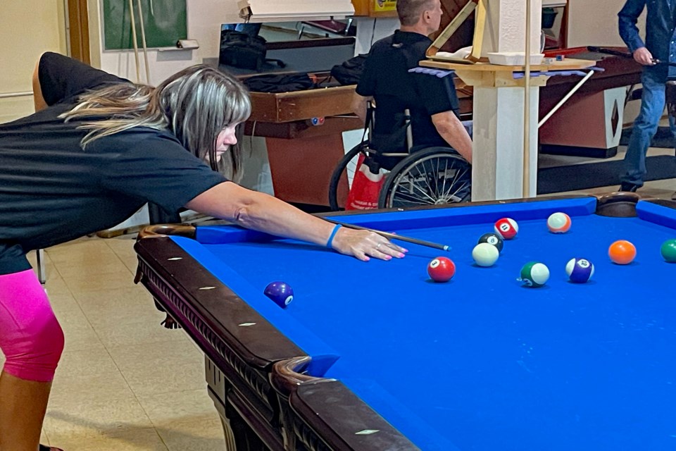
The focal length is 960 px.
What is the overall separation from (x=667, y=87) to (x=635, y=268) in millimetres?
4092

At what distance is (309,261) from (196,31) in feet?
11.5

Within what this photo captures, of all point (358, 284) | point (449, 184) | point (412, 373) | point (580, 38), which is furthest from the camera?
point (580, 38)

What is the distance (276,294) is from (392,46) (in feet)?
9.08

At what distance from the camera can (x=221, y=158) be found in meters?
2.53

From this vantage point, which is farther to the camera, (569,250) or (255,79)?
(255,79)

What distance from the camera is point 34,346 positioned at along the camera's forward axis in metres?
2.35

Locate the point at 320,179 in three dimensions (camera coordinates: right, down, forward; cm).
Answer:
(-10, -26, 551)

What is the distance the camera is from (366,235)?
224cm

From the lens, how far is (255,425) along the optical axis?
68.2 inches

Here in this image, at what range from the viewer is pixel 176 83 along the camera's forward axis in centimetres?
229

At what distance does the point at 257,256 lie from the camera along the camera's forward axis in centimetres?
222

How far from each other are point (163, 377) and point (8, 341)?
1.01 metres

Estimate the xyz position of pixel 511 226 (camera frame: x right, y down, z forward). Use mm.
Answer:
(437, 3, 2420)

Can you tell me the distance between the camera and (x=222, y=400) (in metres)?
2.14

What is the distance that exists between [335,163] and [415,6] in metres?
1.36

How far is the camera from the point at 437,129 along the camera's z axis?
430 centimetres

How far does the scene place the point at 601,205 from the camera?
8.78 feet

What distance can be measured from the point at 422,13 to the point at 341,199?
131 centimetres

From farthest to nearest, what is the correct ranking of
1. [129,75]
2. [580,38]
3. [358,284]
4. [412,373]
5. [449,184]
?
1. [580,38]
2. [129,75]
3. [449,184]
4. [358,284]
5. [412,373]

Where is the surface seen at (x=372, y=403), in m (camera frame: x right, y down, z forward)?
(0.05, 0.25, 1.35)

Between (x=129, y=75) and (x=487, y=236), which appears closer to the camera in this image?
(x=487, y=236)

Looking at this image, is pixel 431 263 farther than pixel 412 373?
Yes
